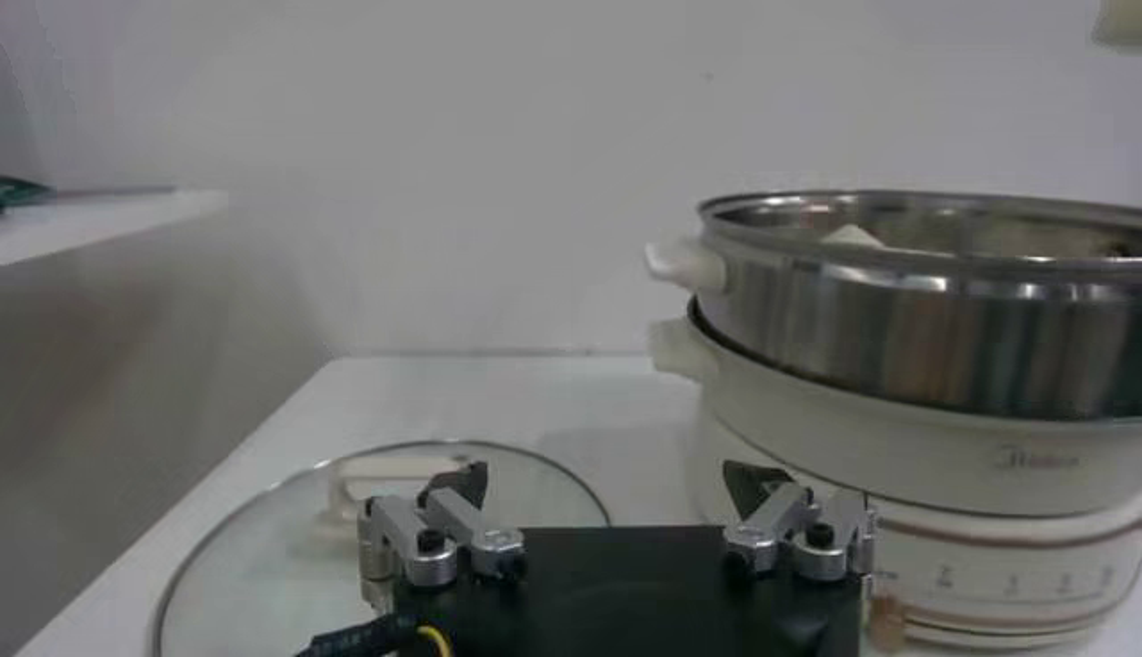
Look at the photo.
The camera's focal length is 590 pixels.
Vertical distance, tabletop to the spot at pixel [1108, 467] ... 5 inches
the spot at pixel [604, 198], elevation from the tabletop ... 8 inches
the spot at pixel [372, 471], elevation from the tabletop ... 3 inches
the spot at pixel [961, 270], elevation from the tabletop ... 9 inches
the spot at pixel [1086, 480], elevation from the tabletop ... 5 inches
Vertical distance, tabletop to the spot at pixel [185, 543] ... 0 inches
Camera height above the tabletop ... 11 inches
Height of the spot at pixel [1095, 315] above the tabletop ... 8 inches
